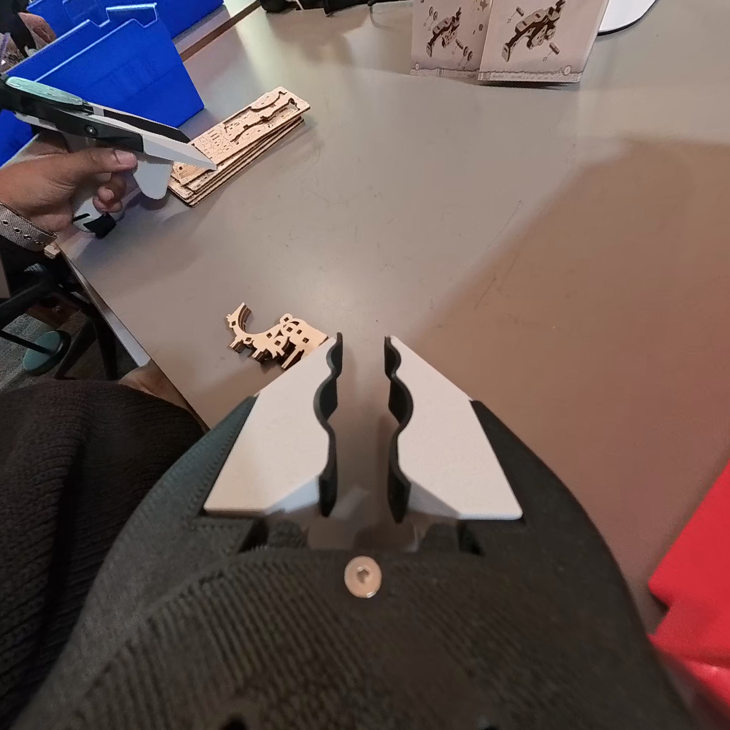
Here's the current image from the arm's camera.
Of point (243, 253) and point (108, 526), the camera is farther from point (243, 253).
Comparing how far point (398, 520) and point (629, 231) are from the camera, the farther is point (629, 231).
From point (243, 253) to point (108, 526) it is 21.8 cm.
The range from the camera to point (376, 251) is 22.9 cm.
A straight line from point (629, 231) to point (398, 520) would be 20.9 cm long.
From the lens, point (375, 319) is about 20.1 cm away.
